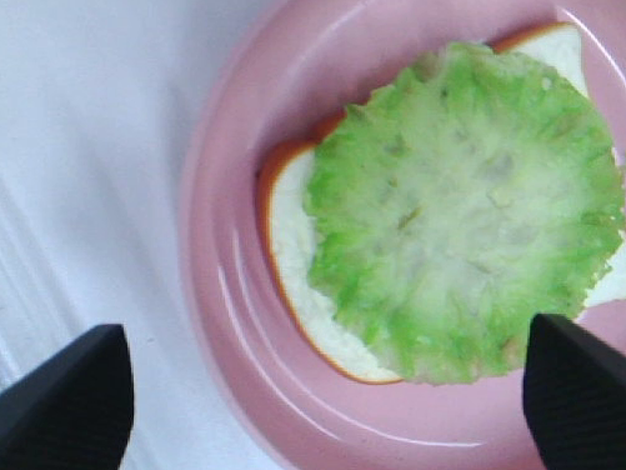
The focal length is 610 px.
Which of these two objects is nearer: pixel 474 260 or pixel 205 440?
pixel 474 260

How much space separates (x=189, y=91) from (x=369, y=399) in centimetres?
13.5

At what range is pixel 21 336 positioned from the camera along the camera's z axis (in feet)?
0.714

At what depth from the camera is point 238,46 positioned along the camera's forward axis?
0.185 metres

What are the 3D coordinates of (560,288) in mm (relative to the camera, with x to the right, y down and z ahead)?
(91, 19, 226)

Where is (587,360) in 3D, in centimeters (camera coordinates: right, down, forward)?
(4.3, 2.0, 9.8)

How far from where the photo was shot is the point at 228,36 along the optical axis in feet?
0.697

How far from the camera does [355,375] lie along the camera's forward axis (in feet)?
0.733

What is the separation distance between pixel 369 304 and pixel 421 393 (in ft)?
0.199

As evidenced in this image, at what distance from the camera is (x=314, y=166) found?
203mm

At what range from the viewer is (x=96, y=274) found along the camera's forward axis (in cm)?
22.0

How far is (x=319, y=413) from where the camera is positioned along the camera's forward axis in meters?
0.239

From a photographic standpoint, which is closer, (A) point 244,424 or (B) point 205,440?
(A) point 244,424

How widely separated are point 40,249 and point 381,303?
11.8 centimetres

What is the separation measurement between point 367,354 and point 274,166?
0.074 m

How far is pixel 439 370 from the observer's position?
0.224 meters

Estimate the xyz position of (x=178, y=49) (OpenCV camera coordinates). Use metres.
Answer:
(-0.046, -0.064, 0.210)

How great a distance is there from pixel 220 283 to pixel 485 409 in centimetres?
12.4

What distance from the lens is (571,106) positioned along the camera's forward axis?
0.691ft

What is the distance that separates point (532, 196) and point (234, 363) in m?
0.119
